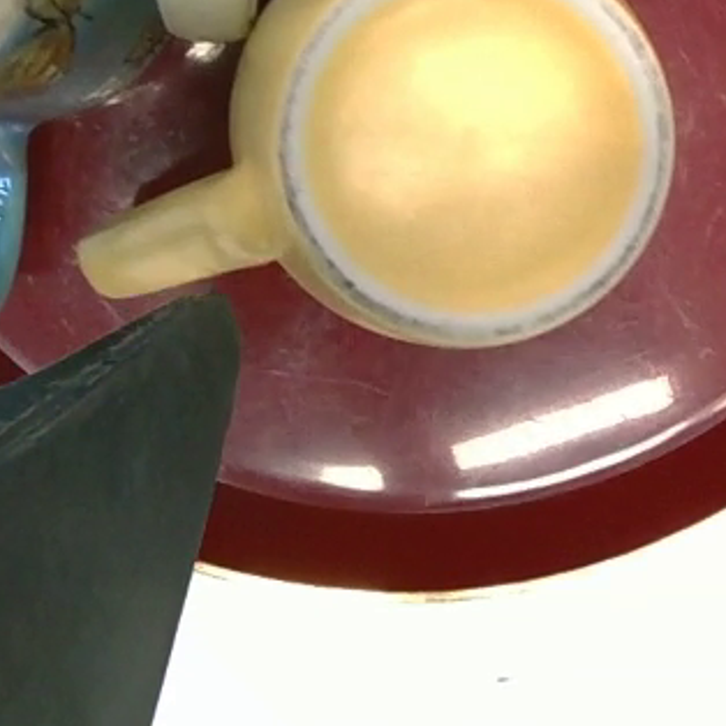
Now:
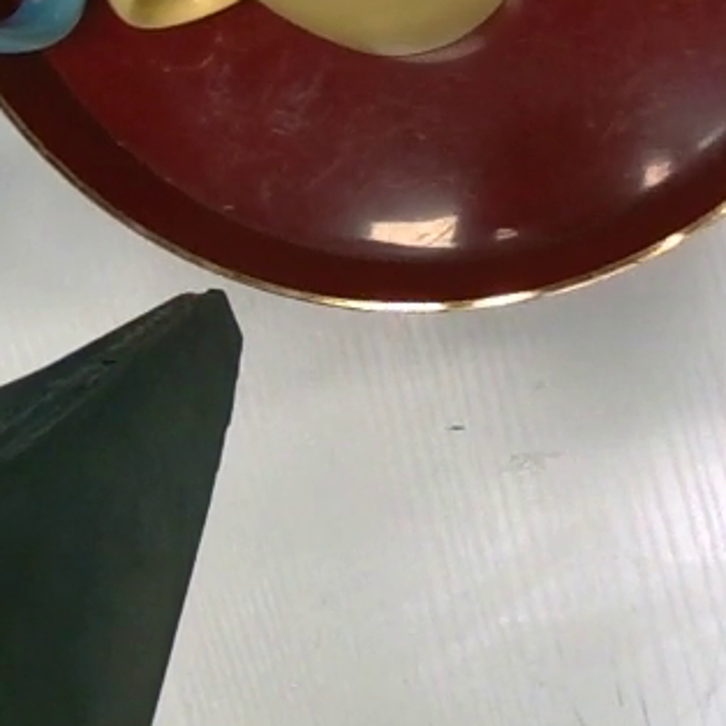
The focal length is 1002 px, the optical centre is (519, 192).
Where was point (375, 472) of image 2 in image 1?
out of view
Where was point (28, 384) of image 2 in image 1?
on the gripper
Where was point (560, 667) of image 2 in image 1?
out of view
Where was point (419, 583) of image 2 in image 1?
out of view
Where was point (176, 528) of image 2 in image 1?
on the gripper
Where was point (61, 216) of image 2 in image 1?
out of view
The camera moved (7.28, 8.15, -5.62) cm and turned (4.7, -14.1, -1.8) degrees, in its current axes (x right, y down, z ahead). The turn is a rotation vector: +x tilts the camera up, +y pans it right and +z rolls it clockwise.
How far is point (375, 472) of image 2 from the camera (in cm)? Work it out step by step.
Match in image 1: out of view, so can't triangulate
Estimated depth ≈ 30.9 cm
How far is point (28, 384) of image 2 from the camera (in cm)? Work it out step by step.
Match in image 1: it moves with the camera, so can't triangulate
Estimated depth ≈ 10.4 cm
